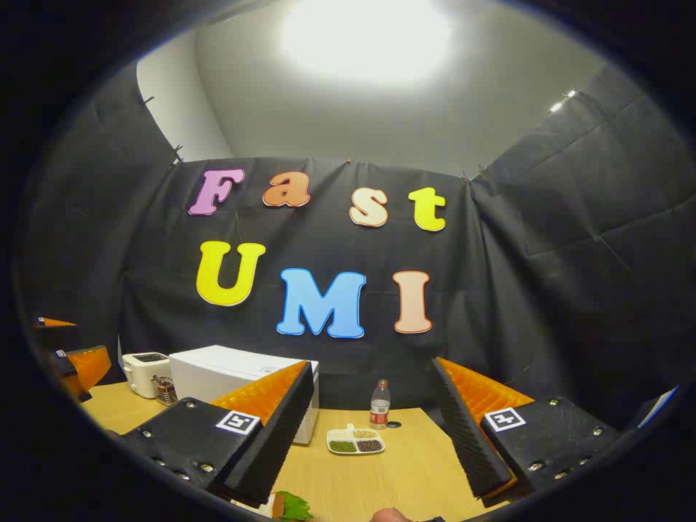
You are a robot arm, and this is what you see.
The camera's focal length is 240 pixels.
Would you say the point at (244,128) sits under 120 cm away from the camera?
no

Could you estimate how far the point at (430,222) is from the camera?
106.1 cm

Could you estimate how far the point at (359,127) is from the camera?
216.5 cm

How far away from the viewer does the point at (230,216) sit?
99.6 cm

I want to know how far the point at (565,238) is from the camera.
54.6 cm

